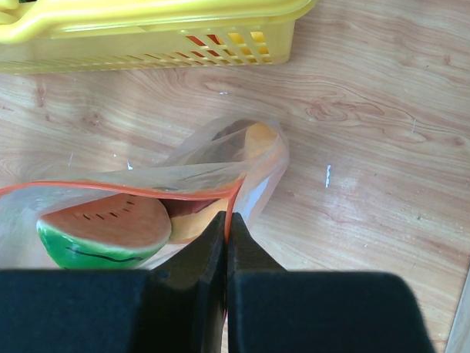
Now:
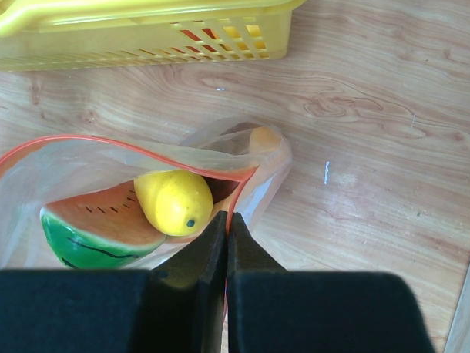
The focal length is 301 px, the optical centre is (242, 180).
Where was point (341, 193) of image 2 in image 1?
[342, 196]
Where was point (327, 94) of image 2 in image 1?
[329, 98]
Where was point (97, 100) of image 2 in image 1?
[101, 103]
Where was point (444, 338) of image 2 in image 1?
[444, 342]
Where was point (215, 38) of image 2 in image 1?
[219, 43]
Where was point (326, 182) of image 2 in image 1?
[327, 185]
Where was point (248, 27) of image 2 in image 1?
[252, 33]
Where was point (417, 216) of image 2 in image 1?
[418, 220]
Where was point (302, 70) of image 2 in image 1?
[304, 75]
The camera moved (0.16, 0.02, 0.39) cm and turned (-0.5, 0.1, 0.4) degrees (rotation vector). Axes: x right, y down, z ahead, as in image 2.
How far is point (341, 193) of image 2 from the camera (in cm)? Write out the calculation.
Match in image 1: (342, 196)
Lens distortion: small
Corrected for the turn = (342, 196) rotated by (0.5, -0.1, -0.4) degrees = (341, 193)
Parallax in x = 341 - 341 = 0 px, too small to triangulate
Estimated depth ≈ 34.0 cm
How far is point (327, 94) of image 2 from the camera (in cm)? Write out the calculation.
Match in image 1: (329, 98)
Lens distortion: small
Corrected for the turn = (329, 98) rotated by (0.5, -0.1, -0.4) degrees = (328, 95)
Parallax in x = 328 - 327 = 1 px, too small to triangulate
Estimated depth ≈ 32.9 cm
